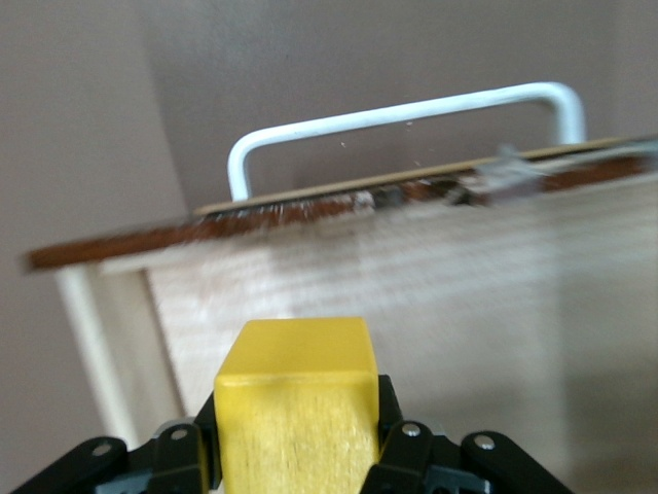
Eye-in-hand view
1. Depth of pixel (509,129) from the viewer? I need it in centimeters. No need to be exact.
~30 cm
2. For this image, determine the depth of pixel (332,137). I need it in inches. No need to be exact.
~12 in
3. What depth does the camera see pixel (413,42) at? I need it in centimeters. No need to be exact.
~28 cm
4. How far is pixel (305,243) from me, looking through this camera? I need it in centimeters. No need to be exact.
~22 cm
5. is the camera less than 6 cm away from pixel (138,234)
no
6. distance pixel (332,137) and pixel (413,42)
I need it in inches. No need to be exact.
~3 in
